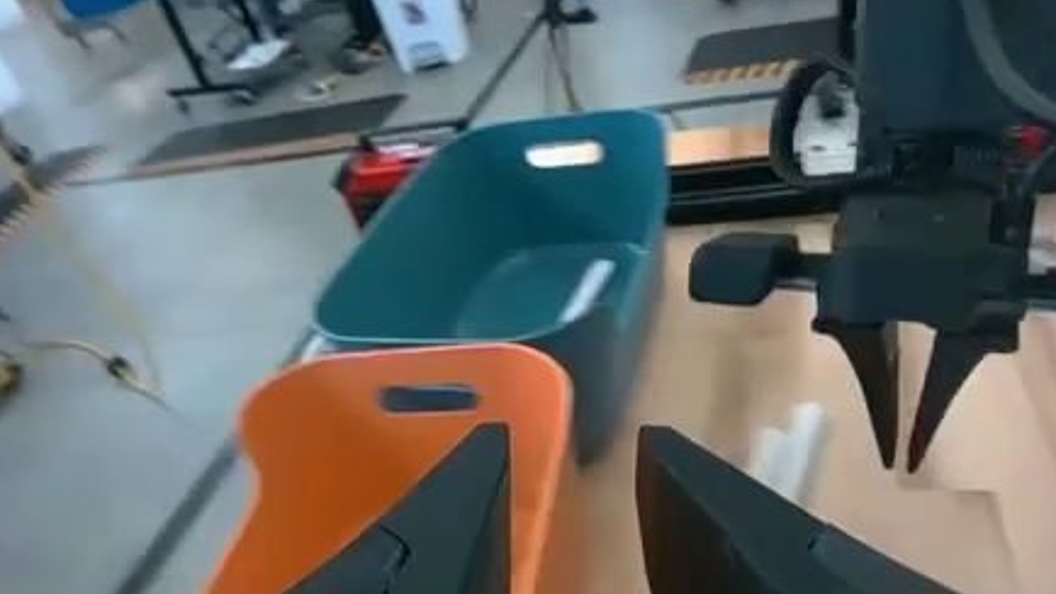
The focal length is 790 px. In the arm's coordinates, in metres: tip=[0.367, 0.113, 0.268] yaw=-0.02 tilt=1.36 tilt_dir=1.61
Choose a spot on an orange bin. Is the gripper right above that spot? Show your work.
Orange bin: at (341, 454)
Going straight down, the gripper lands: below the picture
Gap right in the picture ≈ -0.162 m
Gap up in the picture ≈ 0.256 m
Picture right, in the arm's axes = (cos(yaw), sin(yaw)) = (cos(-0.02), sin(-0.02)) = (1.000, -0.020)
Picture up, in the arm's axes = (-sin(yaw), cos(yaw)) = (0.020, 1.000)
Move = gap right × picture right + gap up × picture up = -0.162 × (1.000, -0.020) + 0.256 × (0.020, 1.000) = (-0.157, 0.259) m
New position = tip + move = (0.367, 0.113) + (-0.157, 0.259) = (0.210, 0.372) m
Length of the move = √((-0.157)² + 0.259²) = 0.303 m
Lined up (within 0.02 m)? 0.303 ≥ 0.02, so no
